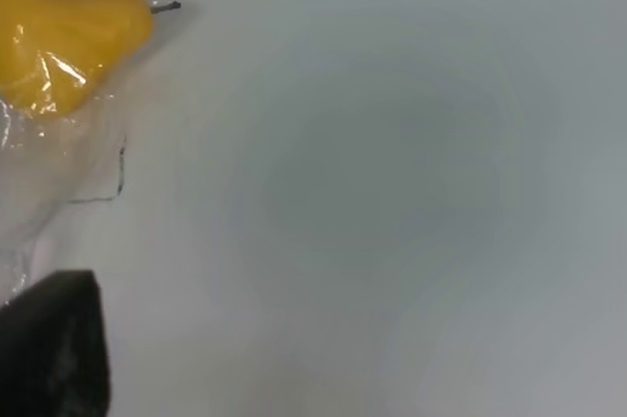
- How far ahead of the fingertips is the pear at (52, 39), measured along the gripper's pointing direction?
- Approximately 36.6 cm.
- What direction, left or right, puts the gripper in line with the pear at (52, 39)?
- Left.
